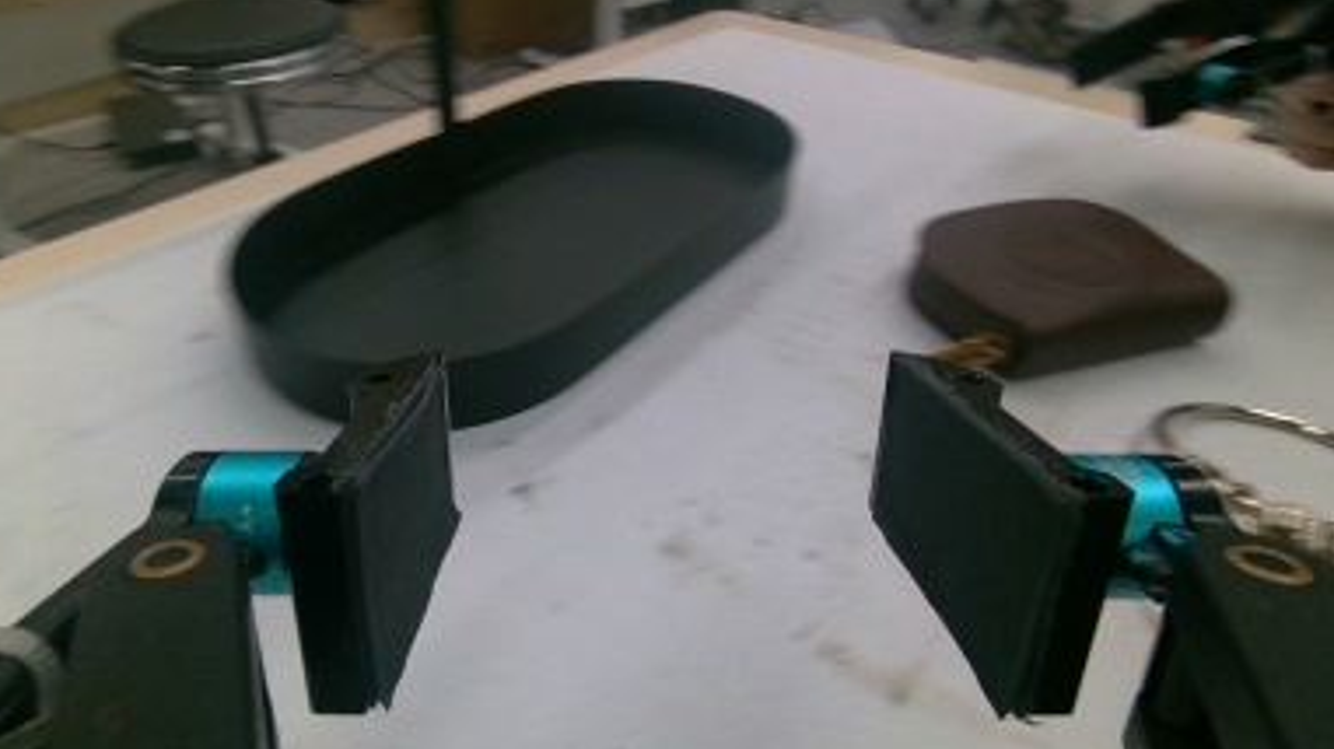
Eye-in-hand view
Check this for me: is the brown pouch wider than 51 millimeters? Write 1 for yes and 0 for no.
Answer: 1
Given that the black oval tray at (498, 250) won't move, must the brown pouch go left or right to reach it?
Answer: Left.
